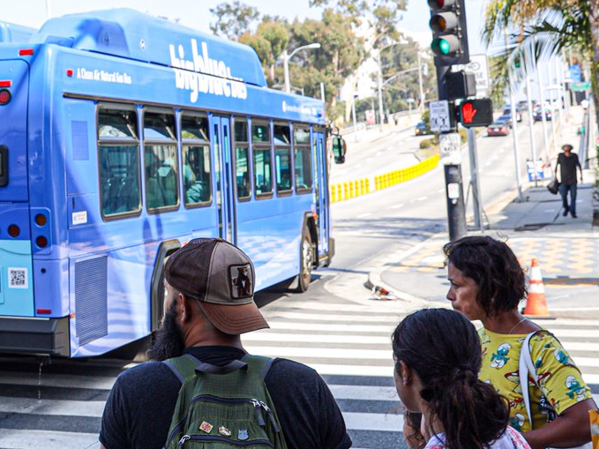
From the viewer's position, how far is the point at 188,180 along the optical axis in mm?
11797

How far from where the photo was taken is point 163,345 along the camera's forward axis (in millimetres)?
2837

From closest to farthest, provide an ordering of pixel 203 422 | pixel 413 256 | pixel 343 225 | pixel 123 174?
pixel 203 422 → pixel 123 174 → pixel 413 256 → pixel 343 225

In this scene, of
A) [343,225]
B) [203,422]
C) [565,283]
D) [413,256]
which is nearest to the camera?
[203,422]

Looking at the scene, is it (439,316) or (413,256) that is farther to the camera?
(413,256)

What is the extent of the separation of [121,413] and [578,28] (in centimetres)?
2415

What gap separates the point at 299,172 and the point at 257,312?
13852 mm

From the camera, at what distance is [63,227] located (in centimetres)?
903

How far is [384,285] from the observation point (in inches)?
660

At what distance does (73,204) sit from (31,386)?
1.88 m

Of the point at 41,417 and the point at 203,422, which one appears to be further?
the point at 41,417

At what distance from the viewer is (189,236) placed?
1178 centimetres

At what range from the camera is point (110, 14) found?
1081 cm

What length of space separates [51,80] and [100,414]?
281 cm

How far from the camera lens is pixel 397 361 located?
286cm

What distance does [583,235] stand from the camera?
75.0 ft

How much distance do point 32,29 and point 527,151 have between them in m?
62.4

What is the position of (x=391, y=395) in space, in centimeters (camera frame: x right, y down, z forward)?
(78, 145, 924)

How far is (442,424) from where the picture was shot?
2613 mm

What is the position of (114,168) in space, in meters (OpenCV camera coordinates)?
(-1.73, -0.53, 10.03)

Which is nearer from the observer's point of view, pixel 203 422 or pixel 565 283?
pixel 203 422

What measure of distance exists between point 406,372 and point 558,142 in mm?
67794

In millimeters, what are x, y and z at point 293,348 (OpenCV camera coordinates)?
(-67, 1336, 11628)
